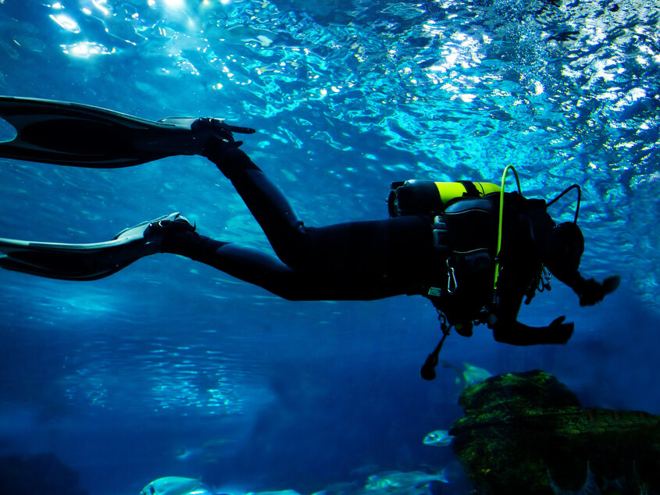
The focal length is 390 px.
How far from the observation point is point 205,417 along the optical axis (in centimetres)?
6502

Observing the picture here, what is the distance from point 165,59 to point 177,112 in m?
1.46

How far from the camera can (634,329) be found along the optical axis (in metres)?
30.9

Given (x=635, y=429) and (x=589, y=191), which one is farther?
(x=589, y=191)

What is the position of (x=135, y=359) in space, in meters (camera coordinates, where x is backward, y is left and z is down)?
(-31.79, 16.27, 9.36)

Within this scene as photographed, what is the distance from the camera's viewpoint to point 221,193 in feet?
42.8

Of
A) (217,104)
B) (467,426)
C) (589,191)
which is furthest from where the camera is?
(589,191)

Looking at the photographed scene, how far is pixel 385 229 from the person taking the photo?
11.6ft

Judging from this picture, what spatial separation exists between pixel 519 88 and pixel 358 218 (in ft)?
24.2

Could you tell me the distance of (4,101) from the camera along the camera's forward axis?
3.55 meters

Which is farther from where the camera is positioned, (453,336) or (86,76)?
(453,336)

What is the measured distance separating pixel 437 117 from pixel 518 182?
23.2 ft

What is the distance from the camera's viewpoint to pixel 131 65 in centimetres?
858

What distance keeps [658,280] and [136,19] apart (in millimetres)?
25880

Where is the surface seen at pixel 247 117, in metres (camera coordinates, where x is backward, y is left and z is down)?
(-10.17, 2.18, -3.44)

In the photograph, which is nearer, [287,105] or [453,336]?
[287,105]

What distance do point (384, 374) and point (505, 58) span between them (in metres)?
34.8

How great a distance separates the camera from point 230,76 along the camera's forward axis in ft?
29.5

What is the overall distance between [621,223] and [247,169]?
16.5 metres

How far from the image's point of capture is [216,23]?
25.5 ft

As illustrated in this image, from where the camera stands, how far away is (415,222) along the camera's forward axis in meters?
3.62

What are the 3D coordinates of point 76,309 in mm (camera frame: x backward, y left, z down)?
(-22240, 14897, 3651)

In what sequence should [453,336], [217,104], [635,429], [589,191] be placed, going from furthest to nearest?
1. [453,336]
2. [589,191]
3. [217,104]
4. [635,429]
